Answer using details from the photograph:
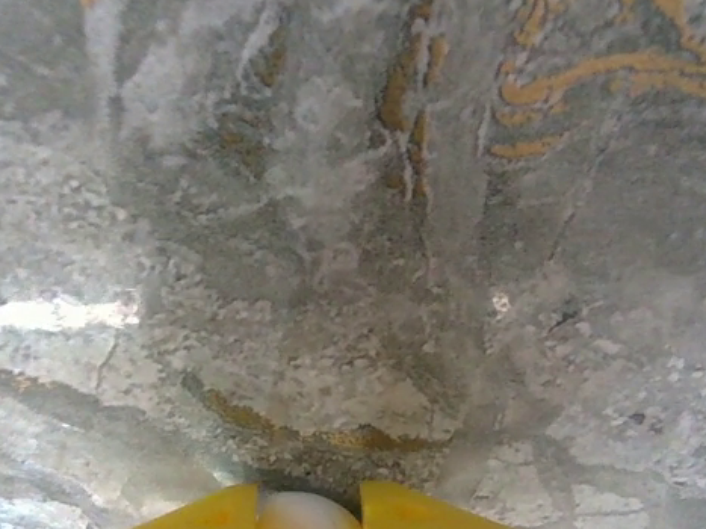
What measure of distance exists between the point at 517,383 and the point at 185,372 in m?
0.05

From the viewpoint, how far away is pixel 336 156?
0.07 meters

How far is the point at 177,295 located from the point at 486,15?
0.155 ft

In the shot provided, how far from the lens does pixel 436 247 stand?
0.07 metres

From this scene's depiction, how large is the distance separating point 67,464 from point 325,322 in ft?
0.16

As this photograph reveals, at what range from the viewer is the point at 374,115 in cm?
6.4

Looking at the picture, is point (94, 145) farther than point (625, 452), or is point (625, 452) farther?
point (625, 452)

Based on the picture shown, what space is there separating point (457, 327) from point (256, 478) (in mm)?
40

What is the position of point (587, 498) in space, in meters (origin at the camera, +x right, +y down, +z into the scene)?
(0.037, 0.038, 0.096)

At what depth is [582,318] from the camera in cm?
7.9

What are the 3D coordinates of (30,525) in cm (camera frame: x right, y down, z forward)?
(-5.5, 4.4, 9.4)

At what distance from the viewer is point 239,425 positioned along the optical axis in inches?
3.34

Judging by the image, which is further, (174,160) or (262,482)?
(262,482)

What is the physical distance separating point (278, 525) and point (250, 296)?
0.04 meters

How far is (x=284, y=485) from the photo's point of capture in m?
0.09

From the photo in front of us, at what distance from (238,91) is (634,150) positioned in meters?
0.04

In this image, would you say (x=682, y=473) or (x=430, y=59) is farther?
(x=682, y=473)

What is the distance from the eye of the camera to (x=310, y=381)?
8.2 cm

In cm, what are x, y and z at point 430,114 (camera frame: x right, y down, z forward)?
(0.8, -1.6, 6.5)

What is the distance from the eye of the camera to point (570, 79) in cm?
6.4

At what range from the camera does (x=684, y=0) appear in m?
0.06
